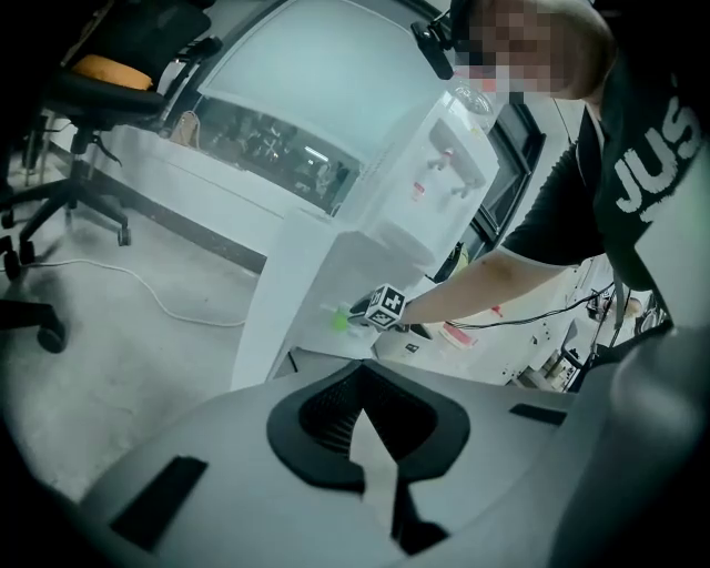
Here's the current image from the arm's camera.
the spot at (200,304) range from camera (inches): 15.9
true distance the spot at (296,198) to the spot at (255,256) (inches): 12.4
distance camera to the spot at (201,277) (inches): 19.1
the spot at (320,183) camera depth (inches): 36.8
